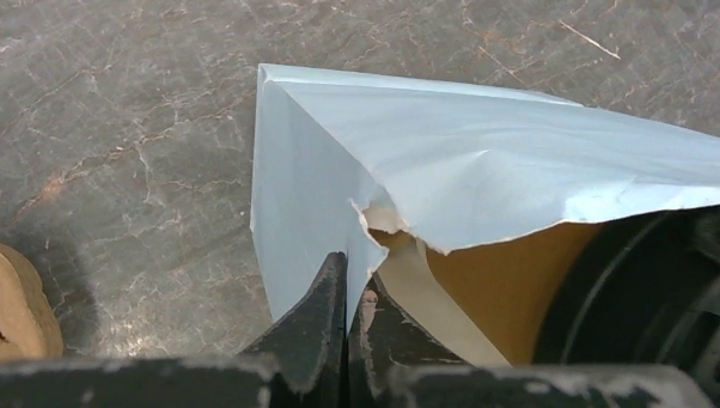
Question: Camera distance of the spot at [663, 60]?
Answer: 0.493 metres from the camera.

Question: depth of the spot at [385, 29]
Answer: It's 0.426 metres away.

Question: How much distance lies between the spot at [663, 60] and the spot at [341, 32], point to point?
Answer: My estimate is 0.315 metres.

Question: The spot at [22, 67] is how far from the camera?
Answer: 0.353 metres, roughly.

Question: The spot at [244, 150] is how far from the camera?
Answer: Approximately 0.382 metres.

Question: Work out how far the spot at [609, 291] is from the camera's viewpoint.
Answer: The camera is 0.130 metres from the spot at [609, 291].

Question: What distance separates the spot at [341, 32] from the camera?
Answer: Somewhere near 0.415 metres.

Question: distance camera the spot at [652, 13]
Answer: About 0.499 metres from the camera.

